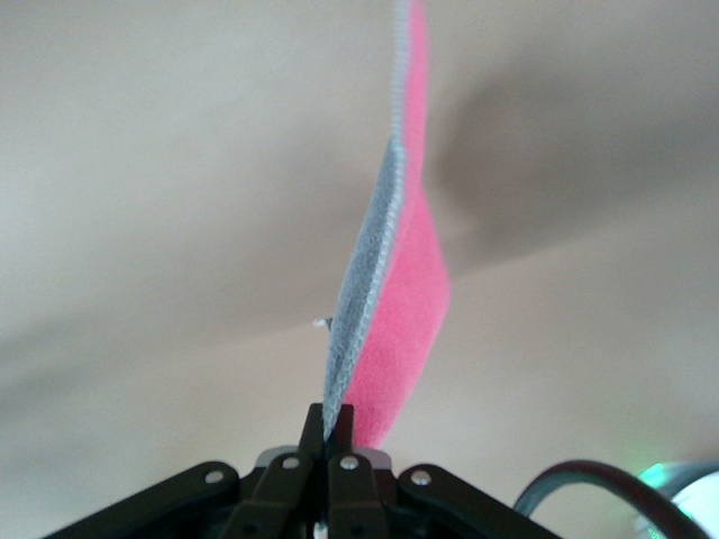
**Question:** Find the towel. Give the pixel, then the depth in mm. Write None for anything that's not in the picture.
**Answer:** column 393, row 304, 197 millimeters

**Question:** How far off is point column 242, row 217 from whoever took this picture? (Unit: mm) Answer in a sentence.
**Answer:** That's 485 millimeters.

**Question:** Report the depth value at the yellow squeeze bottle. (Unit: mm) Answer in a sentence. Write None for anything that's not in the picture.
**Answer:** None

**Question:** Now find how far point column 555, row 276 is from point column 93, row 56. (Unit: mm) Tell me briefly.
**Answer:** 525 millimeters

